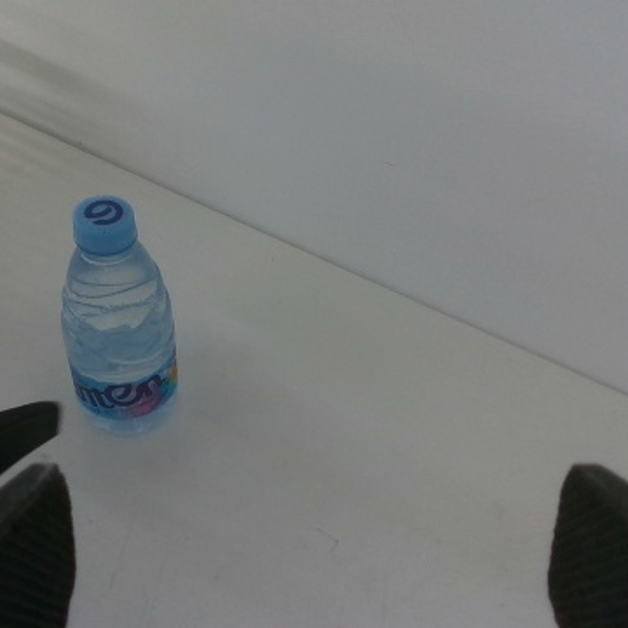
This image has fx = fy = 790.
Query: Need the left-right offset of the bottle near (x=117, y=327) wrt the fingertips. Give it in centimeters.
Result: About 9.2 centimeters left, I think.
